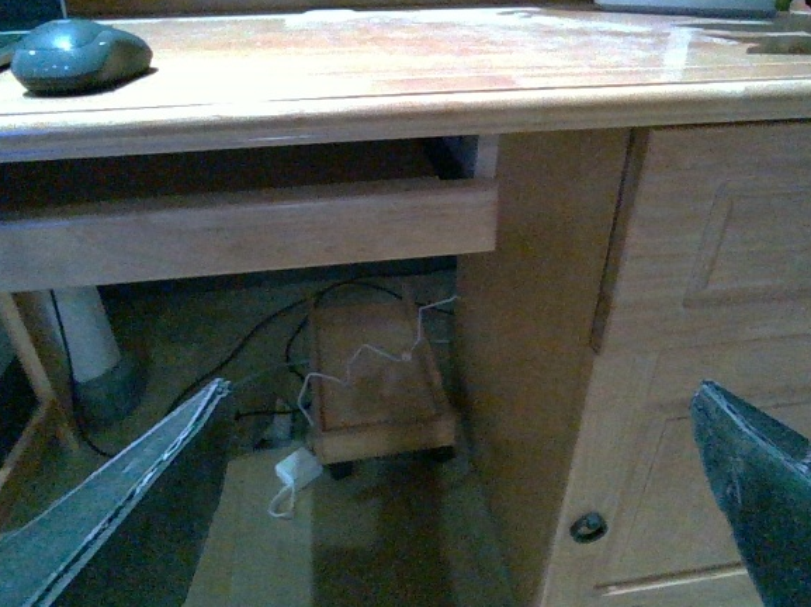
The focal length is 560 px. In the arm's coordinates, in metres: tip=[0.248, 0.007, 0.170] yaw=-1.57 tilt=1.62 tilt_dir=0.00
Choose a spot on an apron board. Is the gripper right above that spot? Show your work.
Apron board: pixel (231, 233)
Where the gripper would land: (455, 442)
Gap right in the image ≈ -0.115 m
Gap up in the image ≈ 0.221 m
Image right, in the arm's axes = (cos(yaw), sin(yaw)) = (cos(-1.57), sin(-1.57)) = (0.001, -1.000)
Image up, in the arm's axes = (-sin(yaw), cos(yaw)) = (1.000, 0.001)
Move = gap right * image right + gap up * image up = -0.115 * (0.001, -1.000) + 0.221 * (1.000, 0.001) = (0.221, 0.115) m
Target = tip + move = (0.248, 0.007) + (0.221, 0.115) = (0.469, 0.122) m
Distance to move = sqrt(0.221^2 + 0.115^2) = 0.249 m
Lined up (within 0.02 m)? 0.249 >= 0.02, so no
